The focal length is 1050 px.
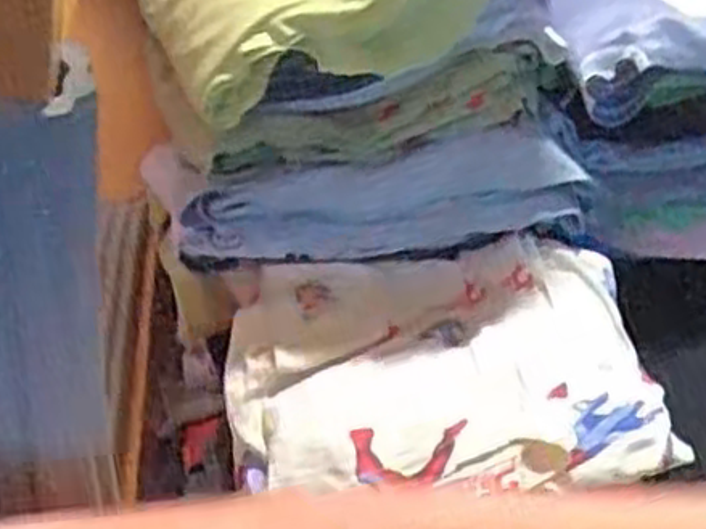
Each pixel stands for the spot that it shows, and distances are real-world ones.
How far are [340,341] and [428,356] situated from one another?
0.049 metres

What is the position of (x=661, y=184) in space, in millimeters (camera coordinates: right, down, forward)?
(192, -50, 644)

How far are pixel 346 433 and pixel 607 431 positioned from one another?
0.128 meters

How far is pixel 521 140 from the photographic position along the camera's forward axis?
594 millimetres

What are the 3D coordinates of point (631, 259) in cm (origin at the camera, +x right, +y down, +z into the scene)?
(17.6, -0.3, 65.9)

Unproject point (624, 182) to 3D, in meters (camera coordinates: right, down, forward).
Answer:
(0.169, -0.051, 0.645)

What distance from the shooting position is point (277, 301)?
1.909 ft

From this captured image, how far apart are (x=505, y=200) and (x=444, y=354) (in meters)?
0.104

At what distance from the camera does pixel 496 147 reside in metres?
0.595

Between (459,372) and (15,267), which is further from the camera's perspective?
(459,372)

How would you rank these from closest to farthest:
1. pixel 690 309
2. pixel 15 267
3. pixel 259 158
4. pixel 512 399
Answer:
pixel 15 267 < pixel 512 399 < pixel 259 158 < pixel 690 309

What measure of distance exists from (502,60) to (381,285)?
14.3cm

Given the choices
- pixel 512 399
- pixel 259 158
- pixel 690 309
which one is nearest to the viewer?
pixel 512 399

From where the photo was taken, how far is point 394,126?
580 millimetres

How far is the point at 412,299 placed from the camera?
0.585 m

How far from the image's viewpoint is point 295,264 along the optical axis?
0.604 m

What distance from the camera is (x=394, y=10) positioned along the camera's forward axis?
52.8 cm

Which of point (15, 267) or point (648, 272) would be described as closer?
point (15, 267)

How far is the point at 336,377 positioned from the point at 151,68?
234 mm

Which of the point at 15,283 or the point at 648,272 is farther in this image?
the point at 648,272

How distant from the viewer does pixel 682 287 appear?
66.6 centimetres

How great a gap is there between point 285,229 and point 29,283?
290 millimetres

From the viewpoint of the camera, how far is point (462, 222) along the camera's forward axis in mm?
605
